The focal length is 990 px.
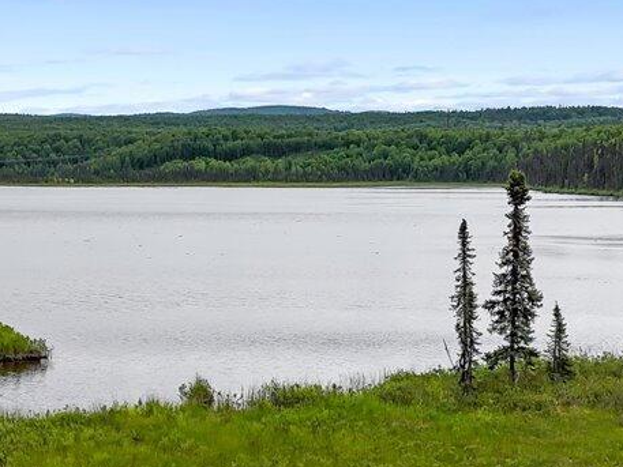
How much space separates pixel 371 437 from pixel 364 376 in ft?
34.7

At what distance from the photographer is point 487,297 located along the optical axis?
215 ft

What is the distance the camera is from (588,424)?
2957cm

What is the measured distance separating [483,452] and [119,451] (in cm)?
961

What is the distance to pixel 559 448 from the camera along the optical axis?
26.7 metres

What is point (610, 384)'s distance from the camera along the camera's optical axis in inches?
1340

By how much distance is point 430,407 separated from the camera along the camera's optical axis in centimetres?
3128

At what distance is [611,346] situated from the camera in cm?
4535

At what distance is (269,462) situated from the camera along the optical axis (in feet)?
82.3

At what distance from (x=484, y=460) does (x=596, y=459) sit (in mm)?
2933

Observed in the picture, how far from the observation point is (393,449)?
26.5 m

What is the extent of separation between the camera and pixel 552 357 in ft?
119

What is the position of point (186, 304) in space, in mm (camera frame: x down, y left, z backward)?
(4180, 7386, -57846)

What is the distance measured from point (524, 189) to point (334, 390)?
9.53m

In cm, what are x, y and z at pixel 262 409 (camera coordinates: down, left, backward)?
(551, 155, -3086)

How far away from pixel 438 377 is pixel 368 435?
8289 mm

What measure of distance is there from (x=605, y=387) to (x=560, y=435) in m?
6.23

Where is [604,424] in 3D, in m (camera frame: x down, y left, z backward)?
(5.66, -8.65, -29.61)
